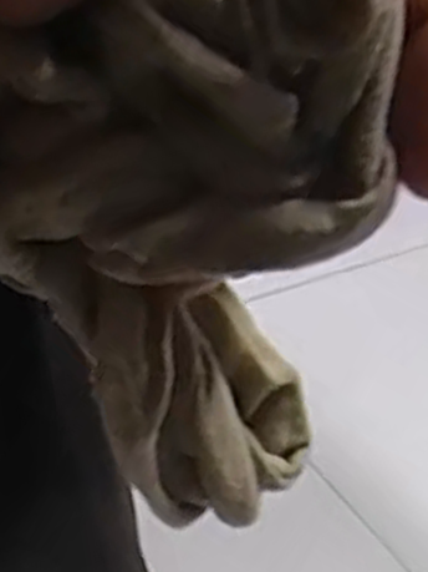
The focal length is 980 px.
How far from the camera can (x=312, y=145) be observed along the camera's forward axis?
147 mm

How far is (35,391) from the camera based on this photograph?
43.9 cm

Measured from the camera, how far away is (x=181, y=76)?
13.2 centimetres

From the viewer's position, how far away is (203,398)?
0.613 ft

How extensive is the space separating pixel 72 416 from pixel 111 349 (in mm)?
286

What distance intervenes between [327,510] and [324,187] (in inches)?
27.11

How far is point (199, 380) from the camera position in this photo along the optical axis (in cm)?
18.4

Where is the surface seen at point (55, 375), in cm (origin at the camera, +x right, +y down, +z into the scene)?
(-7.0, 3.9, 43.0)

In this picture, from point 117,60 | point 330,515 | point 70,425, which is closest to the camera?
point 117,60

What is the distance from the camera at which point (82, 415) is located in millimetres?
443

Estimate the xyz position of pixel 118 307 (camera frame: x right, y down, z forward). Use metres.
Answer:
(-0.016, 0.003, 0.161)

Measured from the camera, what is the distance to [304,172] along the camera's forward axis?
148 mm

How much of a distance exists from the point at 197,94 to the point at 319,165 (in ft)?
0.079

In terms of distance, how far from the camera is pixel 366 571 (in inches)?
30.17

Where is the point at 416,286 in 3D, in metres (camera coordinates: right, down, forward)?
(0.211, -0.001, 1.044)

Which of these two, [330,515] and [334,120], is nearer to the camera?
[334,120]

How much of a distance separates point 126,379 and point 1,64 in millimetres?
61

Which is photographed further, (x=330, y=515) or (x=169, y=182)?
(x=330, y=515)

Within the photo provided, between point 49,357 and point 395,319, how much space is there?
2.124 ft

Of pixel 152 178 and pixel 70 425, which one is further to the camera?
pixel 70 425

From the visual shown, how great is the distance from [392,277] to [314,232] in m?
0.918

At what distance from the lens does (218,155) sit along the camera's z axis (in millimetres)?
143

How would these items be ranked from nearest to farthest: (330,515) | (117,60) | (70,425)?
1. (117,60)
2. (70,425)
3. (330,515)
